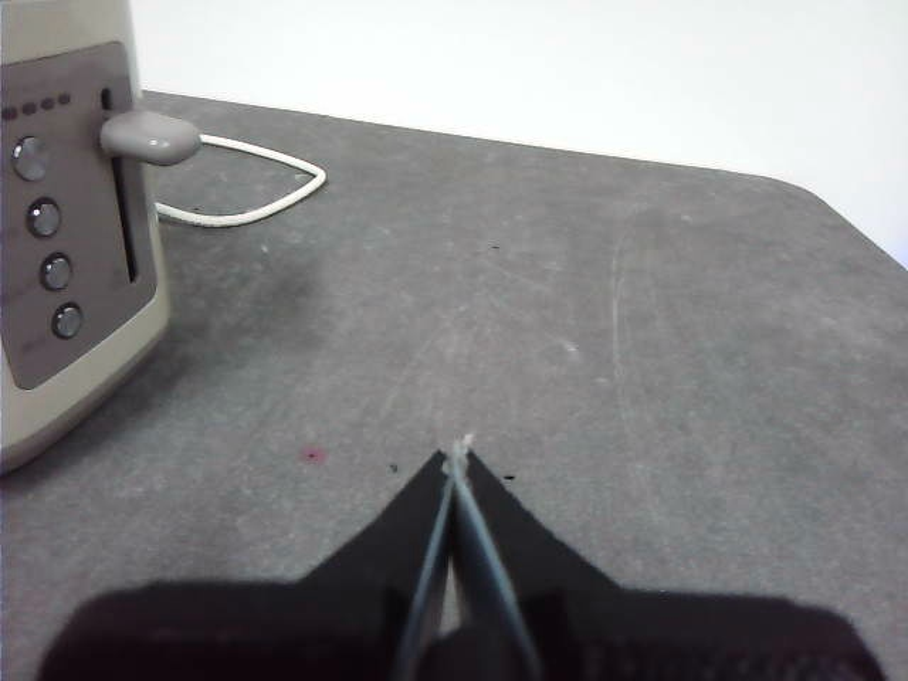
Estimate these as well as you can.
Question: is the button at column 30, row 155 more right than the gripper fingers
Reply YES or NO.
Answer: NO

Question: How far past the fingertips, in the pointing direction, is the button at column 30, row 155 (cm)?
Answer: approx. 9.7 cm

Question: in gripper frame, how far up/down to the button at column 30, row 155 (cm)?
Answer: 5.3 cm up

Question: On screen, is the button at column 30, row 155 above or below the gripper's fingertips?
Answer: above

